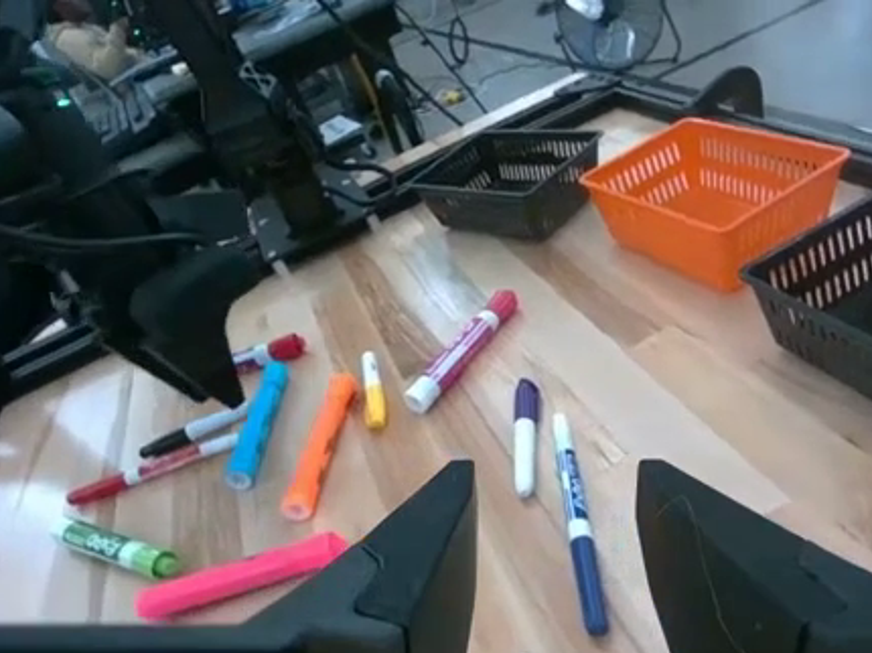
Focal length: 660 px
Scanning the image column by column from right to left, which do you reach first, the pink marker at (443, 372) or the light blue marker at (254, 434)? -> the pink marker
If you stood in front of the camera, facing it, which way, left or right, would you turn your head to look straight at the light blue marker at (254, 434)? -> right
